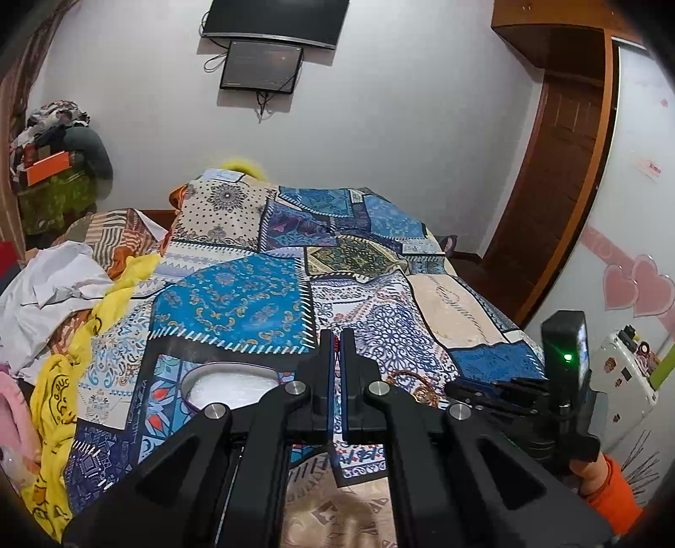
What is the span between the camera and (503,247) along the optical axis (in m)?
1.899

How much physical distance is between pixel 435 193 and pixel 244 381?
6.085 feet

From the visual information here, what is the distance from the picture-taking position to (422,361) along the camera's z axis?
0.279 metres

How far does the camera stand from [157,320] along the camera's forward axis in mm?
271

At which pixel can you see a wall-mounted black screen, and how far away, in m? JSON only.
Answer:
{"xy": [262, 65], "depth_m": 0.969}

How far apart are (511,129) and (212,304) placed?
2.350 metres

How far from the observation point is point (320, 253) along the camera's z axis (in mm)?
549

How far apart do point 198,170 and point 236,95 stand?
48.2 cm

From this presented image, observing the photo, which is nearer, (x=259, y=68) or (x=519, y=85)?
(x=259, y=68)

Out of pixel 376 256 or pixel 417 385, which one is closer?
pixel 417 385

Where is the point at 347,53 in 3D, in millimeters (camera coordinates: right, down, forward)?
(52, -1231, 1078)

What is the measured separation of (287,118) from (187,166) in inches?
25.08

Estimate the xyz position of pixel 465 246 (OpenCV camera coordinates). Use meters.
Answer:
(1.158, -0.232, 2.153)

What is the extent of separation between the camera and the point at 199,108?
105.9cm

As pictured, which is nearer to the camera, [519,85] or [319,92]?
[319,92]

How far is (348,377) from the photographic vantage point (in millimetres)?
89

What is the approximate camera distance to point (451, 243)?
169.5cm

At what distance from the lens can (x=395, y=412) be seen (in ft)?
0.224
